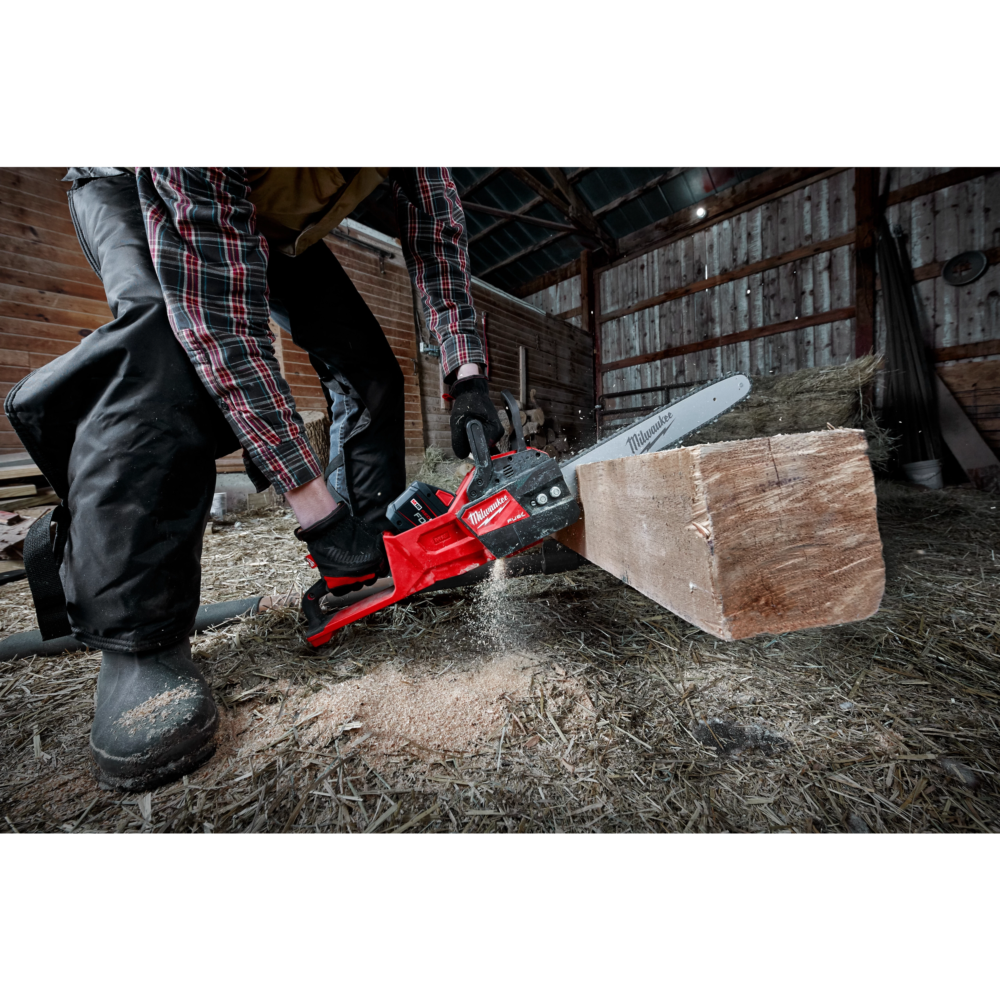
**To grasp the black work glove @ [472, 410], what opening width is needed? Roughly is fine.**
Around 9 cm, I'd say.

**Is it the sawdust pile @ [415, 708] or the black work glove @ [472, 410] that's closer to the camera?**
It's the sawdust pile.

**Report the depth value at the black rubber boot @ [150, 719]. Roughly is fine.**
About 62 cm from the camera.

